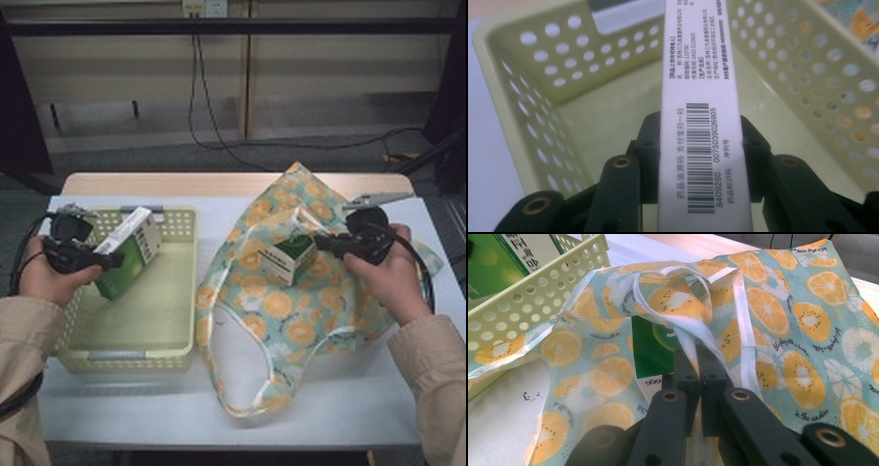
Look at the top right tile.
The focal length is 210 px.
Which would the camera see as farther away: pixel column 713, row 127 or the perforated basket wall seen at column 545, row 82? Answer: perforated basket wall seen at column 545, row 82
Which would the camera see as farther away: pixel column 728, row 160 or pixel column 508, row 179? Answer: pixel column 508, row 179
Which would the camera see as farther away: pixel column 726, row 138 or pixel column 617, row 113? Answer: pixel column 617, row 113
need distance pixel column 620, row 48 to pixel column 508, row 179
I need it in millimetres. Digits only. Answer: 141
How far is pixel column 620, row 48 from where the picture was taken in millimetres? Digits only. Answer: 182
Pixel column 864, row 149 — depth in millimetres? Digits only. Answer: 165
